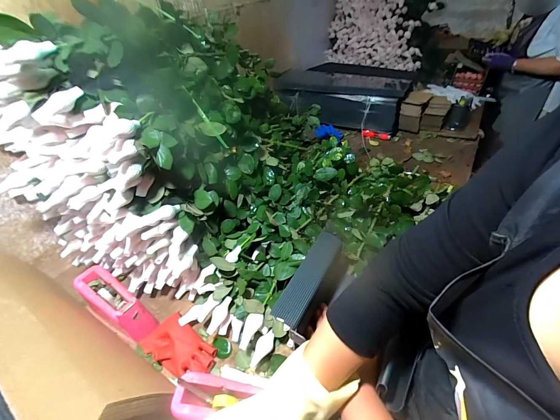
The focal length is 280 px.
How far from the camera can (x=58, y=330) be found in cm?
49.1

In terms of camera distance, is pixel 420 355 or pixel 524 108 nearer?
pixel 420 355

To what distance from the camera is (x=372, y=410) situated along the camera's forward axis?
1.140 ft

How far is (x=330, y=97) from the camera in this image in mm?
1258

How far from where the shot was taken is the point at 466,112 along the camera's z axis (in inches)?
48.58

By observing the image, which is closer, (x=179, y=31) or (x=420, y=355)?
(x=420, y=355)

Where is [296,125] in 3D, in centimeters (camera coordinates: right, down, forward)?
(6.0, -30.3, 100.6)

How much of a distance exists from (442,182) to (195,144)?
848 millimetres

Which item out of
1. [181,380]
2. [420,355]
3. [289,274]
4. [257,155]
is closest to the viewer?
[420,355]

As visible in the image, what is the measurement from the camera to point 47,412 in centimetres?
37.0

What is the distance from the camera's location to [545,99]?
1382 mm

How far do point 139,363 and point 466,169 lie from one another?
1.189 m

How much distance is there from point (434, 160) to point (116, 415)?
1.192 m

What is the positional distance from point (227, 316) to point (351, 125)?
100.6 centimetres

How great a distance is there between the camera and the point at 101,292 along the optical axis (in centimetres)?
63.9

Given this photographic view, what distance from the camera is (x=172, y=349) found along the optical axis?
596mm

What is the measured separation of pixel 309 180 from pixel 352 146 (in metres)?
0.503

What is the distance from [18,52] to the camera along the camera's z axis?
43.3 centimetres

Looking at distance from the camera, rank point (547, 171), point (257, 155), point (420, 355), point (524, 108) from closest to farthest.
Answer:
point (547, 171) → point (420, 355) → point (257, 155) → point (524, 108)

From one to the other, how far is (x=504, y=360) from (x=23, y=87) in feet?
2.265

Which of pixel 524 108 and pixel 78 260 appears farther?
pixel 524 108

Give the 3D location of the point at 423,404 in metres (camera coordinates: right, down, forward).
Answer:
(0.191, 0.259, 0.375)

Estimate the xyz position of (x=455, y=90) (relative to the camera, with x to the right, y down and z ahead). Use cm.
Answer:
(97.7, -66.6, 156.7)
